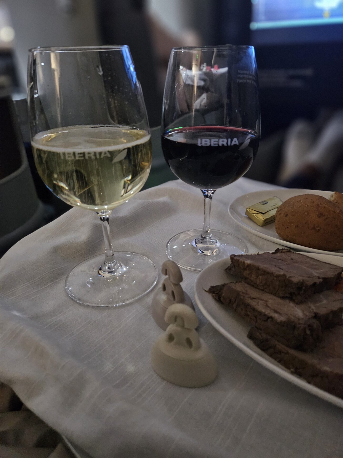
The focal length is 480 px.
- width of the glass of white wine @ (x=93, y=154) in scene (centimeters): 7
- required jaw opening for the glass of red wine @ (x=210, y=136) (centimeters): 7
- the gold foil butter wrapper vs the white salt shaker @ (x=183, y=351) nearer: white salt shaker
- the glass of white wine @ (x=93, y=154) major axis length (centimeters): 17
- length estimate for the white salt shaker @ (x=183, y=351) (centimeters): 4
- the glass of red wine @ (x=210, y=136) camera distance (centimeters): 34
